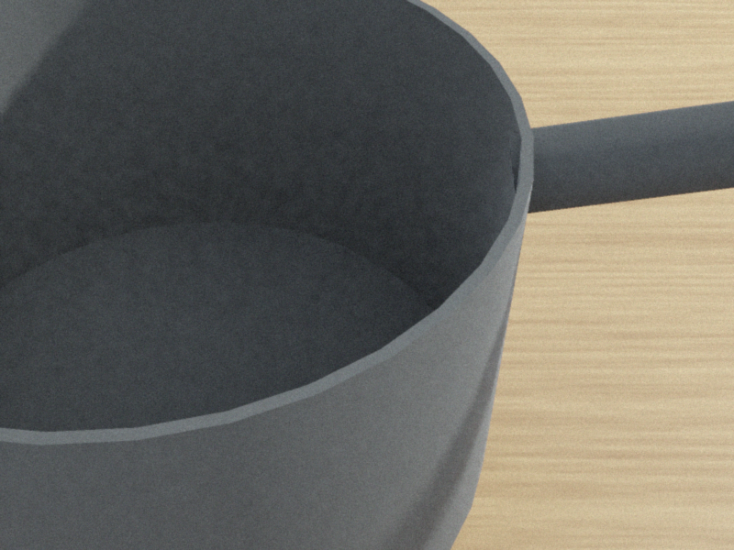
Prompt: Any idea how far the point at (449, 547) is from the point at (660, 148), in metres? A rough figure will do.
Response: 0.13

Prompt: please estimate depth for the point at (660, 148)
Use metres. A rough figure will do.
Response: 0.26

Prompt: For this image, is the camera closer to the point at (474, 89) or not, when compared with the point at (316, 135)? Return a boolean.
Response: true

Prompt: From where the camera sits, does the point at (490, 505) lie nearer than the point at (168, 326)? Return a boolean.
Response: true

